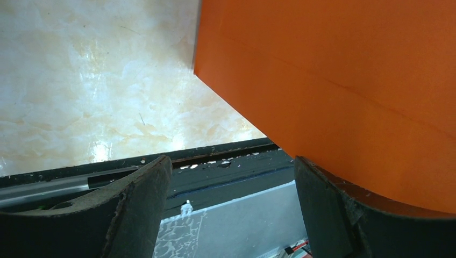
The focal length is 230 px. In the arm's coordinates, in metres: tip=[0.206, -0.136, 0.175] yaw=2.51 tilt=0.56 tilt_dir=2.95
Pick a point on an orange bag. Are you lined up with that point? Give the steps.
Orange bag: pixel (333, 70)
Spot straight below the gripper: (160, 71)
Gap right in the picture ≈ 0.046 m
Gap up in the picture ≈ 0.059 m
Picture right, in the arm's axes = (cos(yaw), sin(yaw)) = (cos(2.51), sin(2.51)) = (-0.807, 0.590)
Picture up, in the arm's axes = (-sin(yaw), cos(yaw)) = (-0.590, -0.807)
Move = gap right × picture right + gap up × picture up = 0.046 × (-0.807, 0.590) + 0.059 × (-0.590, -0.807) = (-0.072, -0.020) m
Goal = tip + move = (0.206, -0.136) + (-0.072, -0.020) = (0.134, -0.156) m
Distance to move = √((-0.072)² + (-0.020)²) = 0.075 m
Lined up (within 0.02 m)? 0.075 ≥ 0.02, so no
